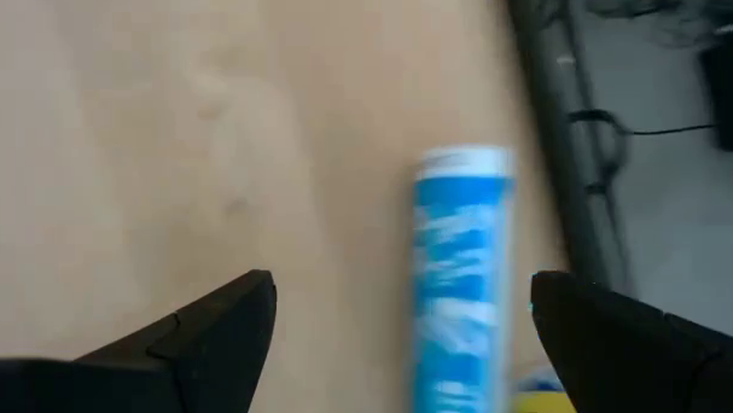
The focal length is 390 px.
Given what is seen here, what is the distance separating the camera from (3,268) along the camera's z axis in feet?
0.53

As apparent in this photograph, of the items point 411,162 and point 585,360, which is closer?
point 585,360

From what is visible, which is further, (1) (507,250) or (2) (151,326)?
(1) (507,250)

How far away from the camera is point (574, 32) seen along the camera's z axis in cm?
27.0

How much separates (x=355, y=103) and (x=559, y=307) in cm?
16.7

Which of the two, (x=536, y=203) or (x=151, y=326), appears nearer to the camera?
(x=151, y=326)

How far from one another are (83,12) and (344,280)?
0.18 m

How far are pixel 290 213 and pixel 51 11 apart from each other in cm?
13.9

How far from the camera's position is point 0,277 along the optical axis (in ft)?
0.53

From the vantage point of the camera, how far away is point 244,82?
0.20 metres

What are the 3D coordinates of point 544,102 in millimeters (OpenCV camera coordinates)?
(120, -70, 264)

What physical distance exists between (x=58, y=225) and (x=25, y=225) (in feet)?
0.04

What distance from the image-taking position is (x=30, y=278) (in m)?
0.17

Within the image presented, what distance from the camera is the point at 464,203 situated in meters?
0.20

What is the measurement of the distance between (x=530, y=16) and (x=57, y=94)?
0.905ft

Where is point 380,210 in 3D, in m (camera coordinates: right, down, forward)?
(0.008, 0.003, 0.228)

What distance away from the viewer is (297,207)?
0.691ft

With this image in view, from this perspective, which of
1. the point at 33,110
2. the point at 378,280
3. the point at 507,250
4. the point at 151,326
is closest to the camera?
the point at 151,326

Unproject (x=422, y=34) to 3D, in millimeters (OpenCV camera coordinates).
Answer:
(35, -107, 245)

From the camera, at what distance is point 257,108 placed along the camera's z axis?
20.5 centimetres

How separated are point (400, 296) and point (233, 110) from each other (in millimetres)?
138

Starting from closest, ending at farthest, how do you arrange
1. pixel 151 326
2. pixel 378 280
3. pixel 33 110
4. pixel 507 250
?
1. pixel 151 326
2. pixel 33 110
3. pixel 378 280
4. pixel 507 250

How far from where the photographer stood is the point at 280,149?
0.685ft
